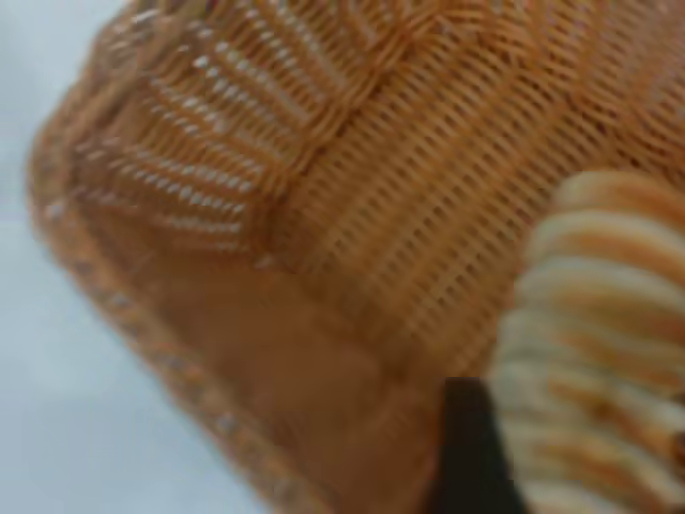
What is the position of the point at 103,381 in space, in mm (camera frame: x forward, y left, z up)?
(294, 104, -53)

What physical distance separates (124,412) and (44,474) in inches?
1.95

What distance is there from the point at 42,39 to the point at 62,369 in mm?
176

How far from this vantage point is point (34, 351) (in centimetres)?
30.8

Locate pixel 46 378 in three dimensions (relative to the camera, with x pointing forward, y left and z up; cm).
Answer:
(30.3, 13.4, -5.4)

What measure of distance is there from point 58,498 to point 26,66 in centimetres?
21.8

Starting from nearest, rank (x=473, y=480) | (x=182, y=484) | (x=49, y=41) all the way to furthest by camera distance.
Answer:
(x=473, y=480)
(x=182, y=484)
(x=49, y=41)

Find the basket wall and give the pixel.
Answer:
(354, 182)

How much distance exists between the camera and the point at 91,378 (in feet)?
0.97

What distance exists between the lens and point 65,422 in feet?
0.97

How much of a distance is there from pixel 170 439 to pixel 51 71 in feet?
0.66

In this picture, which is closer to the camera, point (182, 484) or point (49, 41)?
point (182, 484)

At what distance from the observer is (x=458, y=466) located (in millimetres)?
95

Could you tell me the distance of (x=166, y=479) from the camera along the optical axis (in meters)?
0.28

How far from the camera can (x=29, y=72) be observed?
1.130ft

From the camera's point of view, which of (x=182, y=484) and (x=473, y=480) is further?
(x=182, y=484)

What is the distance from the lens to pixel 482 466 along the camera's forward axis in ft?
0.31

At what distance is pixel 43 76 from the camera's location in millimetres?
342

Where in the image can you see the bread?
[599, 342]
